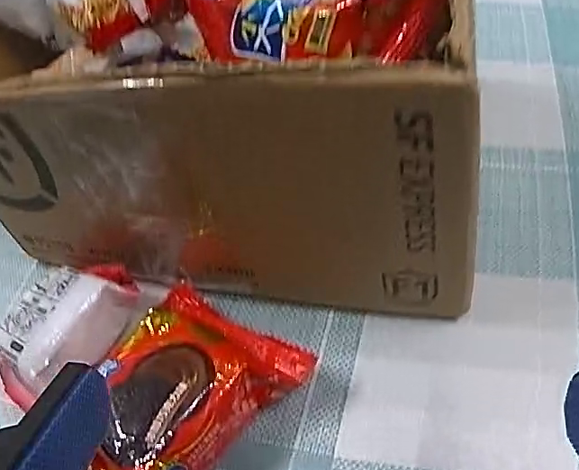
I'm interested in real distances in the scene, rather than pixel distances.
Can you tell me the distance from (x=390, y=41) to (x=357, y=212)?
0.063 metres

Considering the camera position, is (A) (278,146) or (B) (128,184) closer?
(A) (278,146)

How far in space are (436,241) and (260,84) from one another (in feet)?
0.250

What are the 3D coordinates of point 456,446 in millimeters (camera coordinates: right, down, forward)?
(57, 75, 179)

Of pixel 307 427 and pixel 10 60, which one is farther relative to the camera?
pixel 10 60

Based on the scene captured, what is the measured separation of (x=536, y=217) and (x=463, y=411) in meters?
0.101

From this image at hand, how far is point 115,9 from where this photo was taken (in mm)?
207

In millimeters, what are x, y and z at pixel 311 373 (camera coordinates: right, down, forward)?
(7, 49, 191)

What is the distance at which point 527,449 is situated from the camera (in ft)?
0.559

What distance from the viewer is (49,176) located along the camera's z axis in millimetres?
207

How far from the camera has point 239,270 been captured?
0.221m

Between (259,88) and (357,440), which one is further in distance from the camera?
(357,440)

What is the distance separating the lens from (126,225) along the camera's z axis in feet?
0.718

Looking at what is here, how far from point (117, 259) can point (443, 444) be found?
16.0 cm

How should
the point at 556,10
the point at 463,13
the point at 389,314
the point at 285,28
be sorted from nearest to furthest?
the point at 463,13 < the point at 285,28 < the point at 389,314 < the point at 556,10

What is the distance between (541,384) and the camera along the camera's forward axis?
0.185 metres

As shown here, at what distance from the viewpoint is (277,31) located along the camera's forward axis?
0.589 feet

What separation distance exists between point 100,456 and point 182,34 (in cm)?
17.0

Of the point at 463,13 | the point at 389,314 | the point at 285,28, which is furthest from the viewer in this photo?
the point at 389,314

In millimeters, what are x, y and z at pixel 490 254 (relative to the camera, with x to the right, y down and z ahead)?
(87, 9, 229)

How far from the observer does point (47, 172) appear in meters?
0.206

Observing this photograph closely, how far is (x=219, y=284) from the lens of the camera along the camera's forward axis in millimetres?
234

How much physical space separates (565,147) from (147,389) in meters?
0.231
